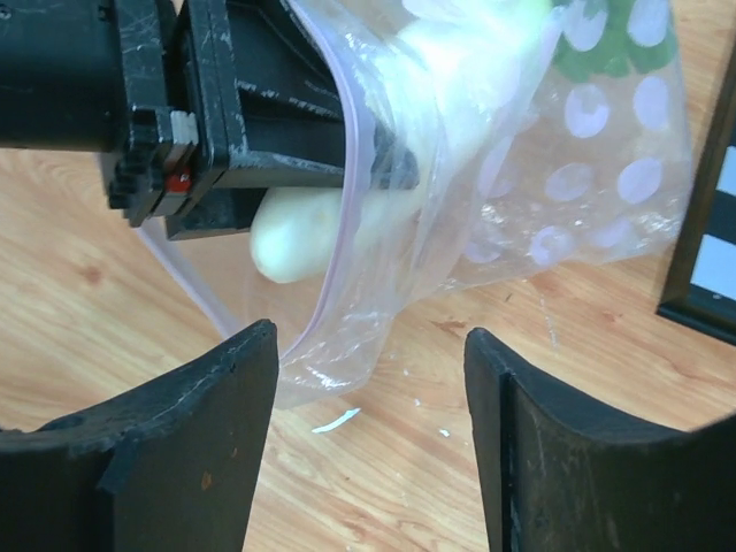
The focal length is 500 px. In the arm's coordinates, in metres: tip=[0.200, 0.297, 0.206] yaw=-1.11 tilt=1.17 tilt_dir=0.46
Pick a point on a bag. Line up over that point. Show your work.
Bag: pixel (579, 177)
Going straight down, the gripper lands at: (385, 383)
Error right in the picture ~ 0.120 m
Error up in the picture ~ 0.115 m
Picture right, in the arm's axes = (cos(yaw), sin(yaw)) = (cos(-1.11), sin(-1.11)) = (0.445, -0.896)
Picture up, in the arm's axes = (-sin(yaw), cos(yaw)) = (0.896, 0.445)
Move = error right * picture right + error up * picture up = 0.120 * (0.445, -0.896) + 0.115 * (0.896, 0.445) = (0.156, -0.056) m
Goal = tip + move = (0.200, 0.297) + (0.156, -0.056) = (0.356, 0.241) m
Length of the move = sqrt(0.156**2 + (-0.056)**2) = 0.166 m
Lined up already (within 0.02 m)? 0.166 >= 0.02, so no
